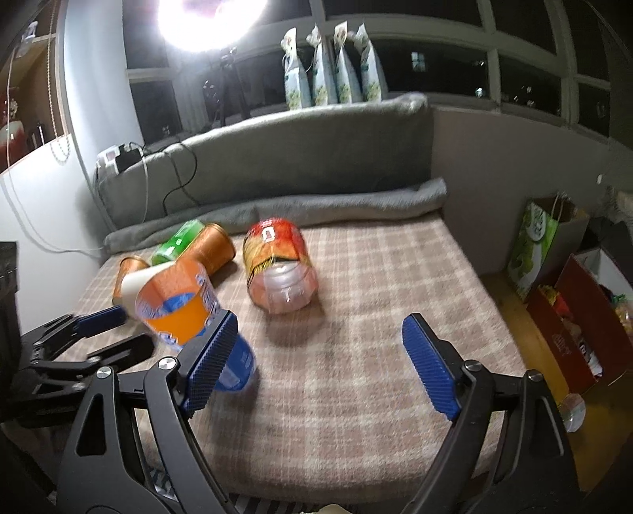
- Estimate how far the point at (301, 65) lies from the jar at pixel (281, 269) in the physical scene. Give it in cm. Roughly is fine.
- It's about 50 cm.
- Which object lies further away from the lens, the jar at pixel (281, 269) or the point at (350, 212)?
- I think the point at (350, 212).
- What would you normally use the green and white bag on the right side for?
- It is normally used for carrying shopping or other items.
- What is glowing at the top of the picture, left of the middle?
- It is a very bright white lamp.
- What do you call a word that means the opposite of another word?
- An antonym
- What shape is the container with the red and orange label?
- Roughly cylindrical
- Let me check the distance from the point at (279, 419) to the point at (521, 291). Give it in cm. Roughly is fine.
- 62 cm
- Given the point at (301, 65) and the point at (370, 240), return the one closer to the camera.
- The point at (370, 240) is closer.
